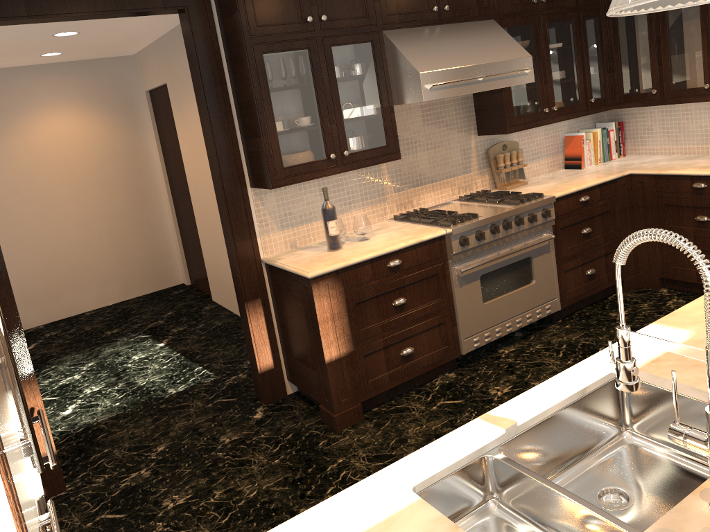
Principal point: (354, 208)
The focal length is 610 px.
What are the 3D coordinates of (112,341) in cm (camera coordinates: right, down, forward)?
(-215, 118, 544)

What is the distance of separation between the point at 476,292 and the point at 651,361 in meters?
2.10

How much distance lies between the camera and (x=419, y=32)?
12.5 ft

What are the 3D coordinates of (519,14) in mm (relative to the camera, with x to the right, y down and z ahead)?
(1154, -1356, 4290)

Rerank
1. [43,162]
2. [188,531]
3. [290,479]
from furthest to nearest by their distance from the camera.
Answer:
[43,162], [290,479], [188,531]

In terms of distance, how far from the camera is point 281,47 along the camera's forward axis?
3.36 m

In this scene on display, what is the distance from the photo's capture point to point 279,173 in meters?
3.40

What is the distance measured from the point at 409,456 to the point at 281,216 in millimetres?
2437

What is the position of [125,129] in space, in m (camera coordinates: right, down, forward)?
(-2.47, -0.85, 6.60)

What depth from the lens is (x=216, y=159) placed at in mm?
3521

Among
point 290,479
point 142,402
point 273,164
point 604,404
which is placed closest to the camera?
point 604,404

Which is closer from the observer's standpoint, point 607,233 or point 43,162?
point 607,233

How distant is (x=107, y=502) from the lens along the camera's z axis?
3.04 meters

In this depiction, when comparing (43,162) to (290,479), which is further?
(43,162)

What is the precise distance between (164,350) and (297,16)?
9.85ft

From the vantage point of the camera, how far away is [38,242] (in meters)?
6.23

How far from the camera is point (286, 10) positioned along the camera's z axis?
3.37m

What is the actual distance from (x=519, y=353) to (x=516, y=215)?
883 millimetres

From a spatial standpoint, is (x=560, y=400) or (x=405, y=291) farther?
(x=405, y=291)

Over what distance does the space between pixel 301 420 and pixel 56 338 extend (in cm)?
338

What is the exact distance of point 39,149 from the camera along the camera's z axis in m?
6.18

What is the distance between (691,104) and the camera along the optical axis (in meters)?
4.68

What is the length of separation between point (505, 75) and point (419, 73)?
674 mm
